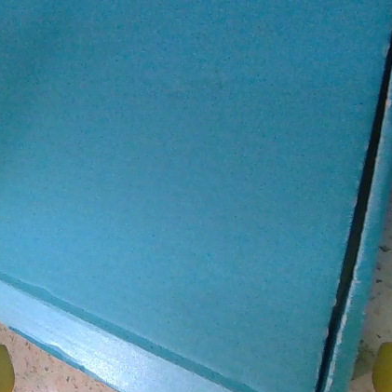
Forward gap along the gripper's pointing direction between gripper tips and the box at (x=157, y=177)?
Roughly 3.9 centimeters

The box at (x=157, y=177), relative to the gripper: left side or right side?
Left

